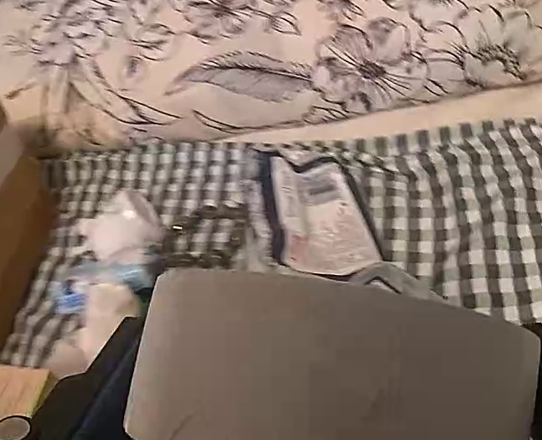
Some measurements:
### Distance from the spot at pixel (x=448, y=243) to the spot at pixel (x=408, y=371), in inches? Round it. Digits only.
11

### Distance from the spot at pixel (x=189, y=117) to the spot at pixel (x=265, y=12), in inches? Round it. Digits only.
5

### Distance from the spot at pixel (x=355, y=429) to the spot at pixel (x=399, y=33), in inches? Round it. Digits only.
16

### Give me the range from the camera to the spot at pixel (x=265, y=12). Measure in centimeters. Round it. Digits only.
44

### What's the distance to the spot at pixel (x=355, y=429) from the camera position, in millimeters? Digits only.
74

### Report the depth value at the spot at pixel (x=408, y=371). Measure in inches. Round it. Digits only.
3

